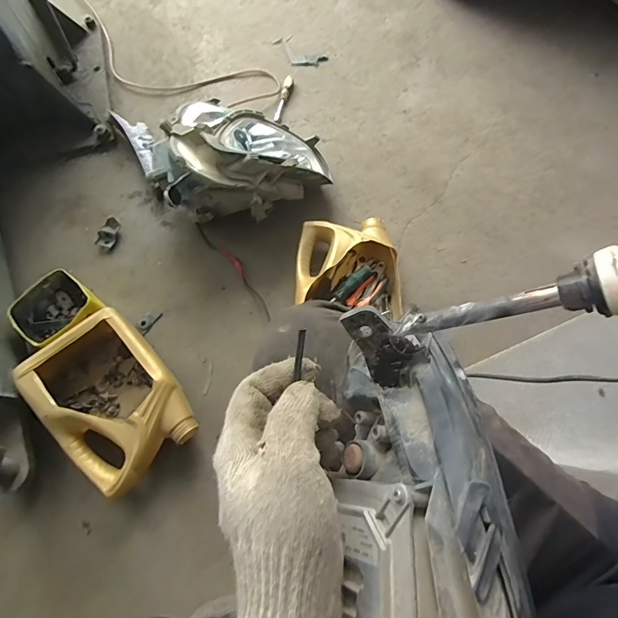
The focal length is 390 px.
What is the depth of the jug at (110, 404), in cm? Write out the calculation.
Opposite edges: (39, 350), (140, 479)
Actual size ~ 29.8 cm
Size in pixels = sqrt((140 - 39)**2 + (479 - 350)**2) = 164 px
Depth = focal length * actual size / size in pixels = 390 * 29.8 / 164 = 70.9 cm
